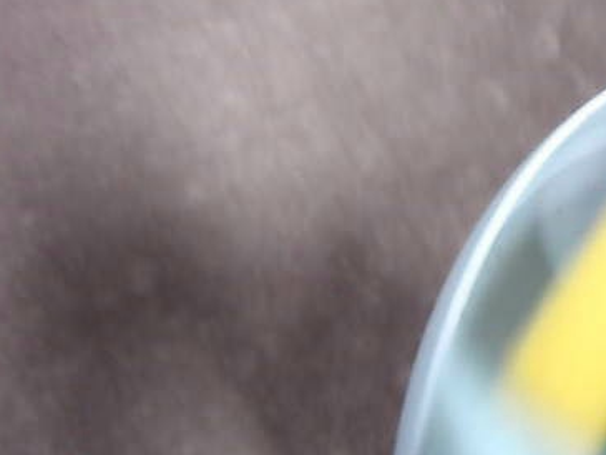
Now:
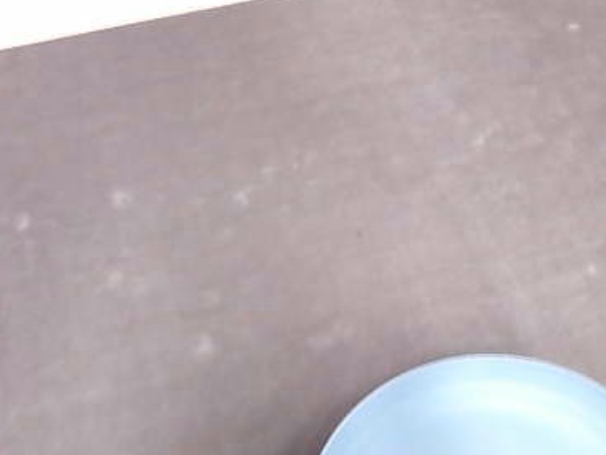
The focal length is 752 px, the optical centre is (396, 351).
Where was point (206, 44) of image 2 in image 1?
out of view
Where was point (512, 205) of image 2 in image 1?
out of view
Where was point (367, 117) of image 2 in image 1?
out of view
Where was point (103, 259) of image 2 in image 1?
out of view
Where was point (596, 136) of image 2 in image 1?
out of view
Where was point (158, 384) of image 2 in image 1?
out of view
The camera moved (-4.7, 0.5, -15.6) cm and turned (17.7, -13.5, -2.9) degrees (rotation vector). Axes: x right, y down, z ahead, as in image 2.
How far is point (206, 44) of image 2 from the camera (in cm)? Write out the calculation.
In image 1: out of view, so can't triangulate
Depth by eye ≈ 63.1 cm
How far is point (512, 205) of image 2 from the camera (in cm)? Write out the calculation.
In image 1: out of view, so can't triangulate
Depth by eye ≈ 53.5 cm
